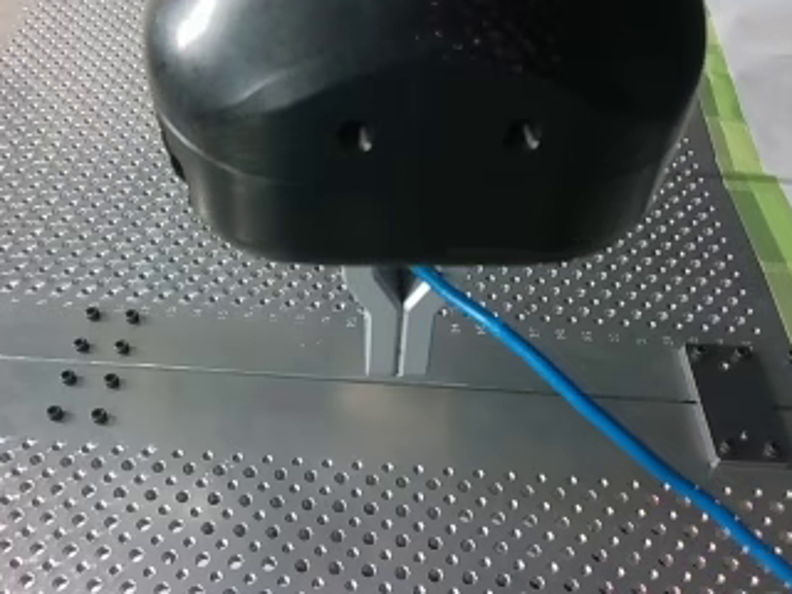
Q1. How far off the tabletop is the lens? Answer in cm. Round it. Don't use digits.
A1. Forty-four centimetres

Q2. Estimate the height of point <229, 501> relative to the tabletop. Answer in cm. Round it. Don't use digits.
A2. Zero centimetres

